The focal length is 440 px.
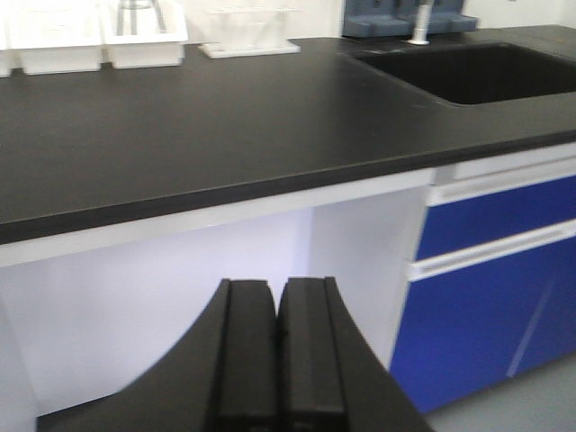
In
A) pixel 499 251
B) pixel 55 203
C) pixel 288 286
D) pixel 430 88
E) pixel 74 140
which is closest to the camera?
pixel 288 286

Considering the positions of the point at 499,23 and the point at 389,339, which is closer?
the point at 389,339

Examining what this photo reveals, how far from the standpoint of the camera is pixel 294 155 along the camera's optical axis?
1.833ft

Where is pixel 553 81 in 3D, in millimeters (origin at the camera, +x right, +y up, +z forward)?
(687, 289, 1096)

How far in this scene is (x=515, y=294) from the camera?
872mm

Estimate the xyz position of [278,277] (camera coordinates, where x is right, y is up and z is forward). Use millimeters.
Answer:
(8, -197, 1089)

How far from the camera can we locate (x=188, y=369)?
0.267ft

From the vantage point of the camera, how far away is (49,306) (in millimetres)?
882

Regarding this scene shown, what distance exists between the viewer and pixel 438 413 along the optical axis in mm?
993

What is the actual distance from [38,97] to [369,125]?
1.751 feet

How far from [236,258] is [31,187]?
58.3cm

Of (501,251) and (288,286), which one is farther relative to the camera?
(501,251)

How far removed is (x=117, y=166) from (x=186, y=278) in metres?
0.504

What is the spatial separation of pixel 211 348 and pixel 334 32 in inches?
50.07

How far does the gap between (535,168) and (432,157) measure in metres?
0.251

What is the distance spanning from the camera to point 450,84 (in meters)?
1.203

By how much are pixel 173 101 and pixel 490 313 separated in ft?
2.364

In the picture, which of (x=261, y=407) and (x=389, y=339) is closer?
(x=261, y=407)

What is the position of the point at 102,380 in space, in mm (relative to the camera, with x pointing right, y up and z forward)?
(-398, -420, 1026)

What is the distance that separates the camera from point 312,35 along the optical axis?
4.030 ft

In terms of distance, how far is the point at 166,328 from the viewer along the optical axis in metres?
1.025

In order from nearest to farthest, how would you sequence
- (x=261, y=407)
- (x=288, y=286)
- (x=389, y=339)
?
(x=261, y=407) → (x=288, y=286) → (x=389, y=339)

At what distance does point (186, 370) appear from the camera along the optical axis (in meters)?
0.081
